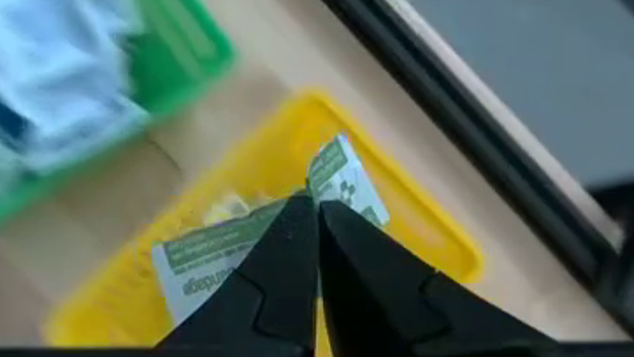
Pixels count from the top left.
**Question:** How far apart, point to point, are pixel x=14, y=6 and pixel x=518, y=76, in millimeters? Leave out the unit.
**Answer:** 1136

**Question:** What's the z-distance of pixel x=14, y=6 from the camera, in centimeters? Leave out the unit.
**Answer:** 23.3

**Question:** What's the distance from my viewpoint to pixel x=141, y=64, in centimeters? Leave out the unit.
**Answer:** 28.3

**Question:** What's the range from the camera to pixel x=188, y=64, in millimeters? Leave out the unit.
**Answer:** 272

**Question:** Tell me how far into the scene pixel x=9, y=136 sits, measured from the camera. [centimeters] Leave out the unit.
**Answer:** 22.6

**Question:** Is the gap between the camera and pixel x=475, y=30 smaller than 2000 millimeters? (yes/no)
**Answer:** Yes

